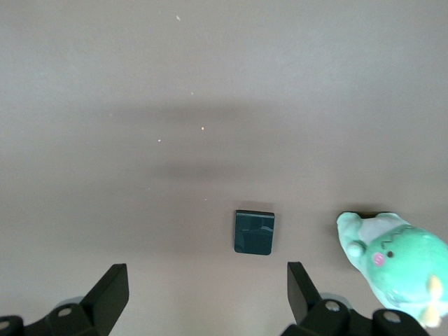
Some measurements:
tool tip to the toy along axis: 15.3 centimeters
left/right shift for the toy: right 22.7 centimeters
